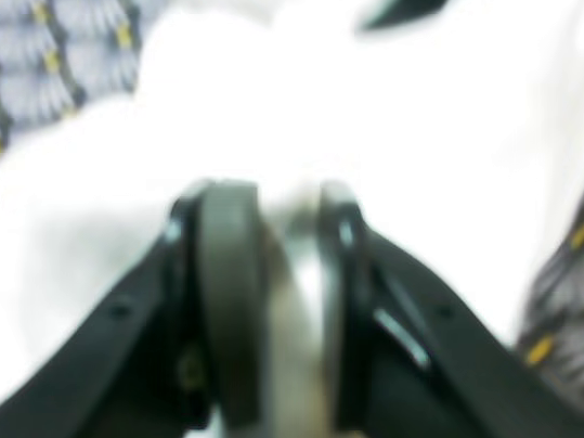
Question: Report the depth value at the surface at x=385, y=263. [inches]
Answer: About 3.7 in.

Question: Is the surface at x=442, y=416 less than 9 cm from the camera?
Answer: Yep.

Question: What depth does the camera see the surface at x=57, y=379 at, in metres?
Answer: About 0.070 m.

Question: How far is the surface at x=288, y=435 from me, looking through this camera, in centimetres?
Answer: About 10.9 cm.

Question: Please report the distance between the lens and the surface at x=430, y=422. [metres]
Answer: About 0.073 m.

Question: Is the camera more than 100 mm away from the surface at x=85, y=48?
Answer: Yep.

